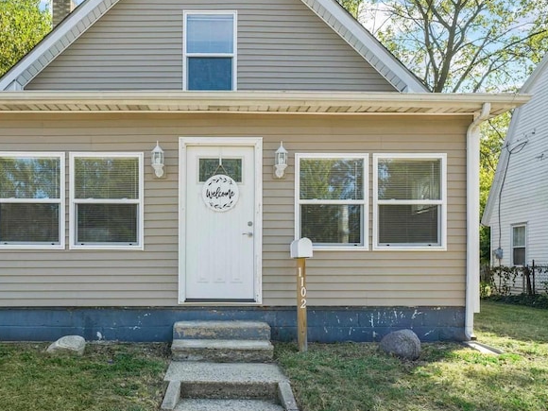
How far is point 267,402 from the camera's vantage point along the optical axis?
473 centimetres

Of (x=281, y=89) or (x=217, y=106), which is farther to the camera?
(x=281, y=89)

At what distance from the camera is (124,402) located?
14.0 feet

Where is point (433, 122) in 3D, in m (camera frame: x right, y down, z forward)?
(1.97, -1.05, 7.12)

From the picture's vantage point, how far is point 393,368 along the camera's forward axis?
545 cm

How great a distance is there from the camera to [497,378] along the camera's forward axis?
5.33 meters

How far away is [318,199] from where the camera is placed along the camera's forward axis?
22.9 feet

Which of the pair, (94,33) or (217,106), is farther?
(94,33)

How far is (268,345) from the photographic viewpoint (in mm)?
5961

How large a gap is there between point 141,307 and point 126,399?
231cm

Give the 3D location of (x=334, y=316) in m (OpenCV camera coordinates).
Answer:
(0.73, 1.36, 6.86)

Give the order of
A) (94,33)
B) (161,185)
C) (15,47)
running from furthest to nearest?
(15,47) → (94,33) → (161,185)

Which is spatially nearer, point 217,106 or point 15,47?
point 217,106

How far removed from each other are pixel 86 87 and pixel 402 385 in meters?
5.87

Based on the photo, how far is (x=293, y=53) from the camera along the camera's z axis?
830 cm

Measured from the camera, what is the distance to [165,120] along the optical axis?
22.0ft

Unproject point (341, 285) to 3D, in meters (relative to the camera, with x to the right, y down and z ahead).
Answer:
(0.81, 0.99, 6.89)

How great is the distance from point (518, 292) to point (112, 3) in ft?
41.8

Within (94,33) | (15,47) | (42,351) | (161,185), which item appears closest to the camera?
(42,351)

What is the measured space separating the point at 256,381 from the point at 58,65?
18.3 ft

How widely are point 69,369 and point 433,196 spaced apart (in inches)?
188

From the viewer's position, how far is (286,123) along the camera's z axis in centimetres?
689

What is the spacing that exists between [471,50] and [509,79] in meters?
1.83
